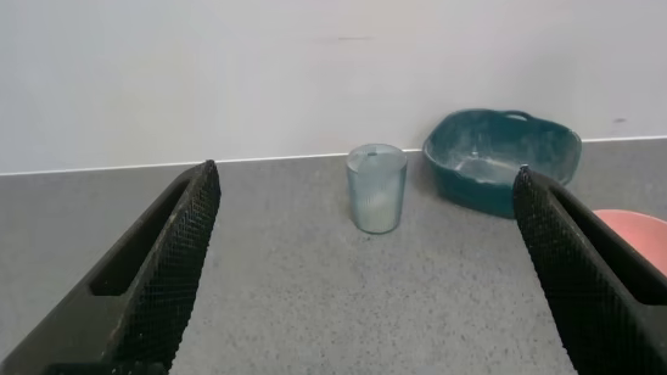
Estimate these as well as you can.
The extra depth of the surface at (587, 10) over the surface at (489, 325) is 17.8 centimeters.
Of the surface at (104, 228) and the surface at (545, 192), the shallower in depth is the surface at (545, 192).
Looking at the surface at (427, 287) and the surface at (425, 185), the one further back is the surface at (425, 185).
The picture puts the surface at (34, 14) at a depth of 64.4 centimeters.
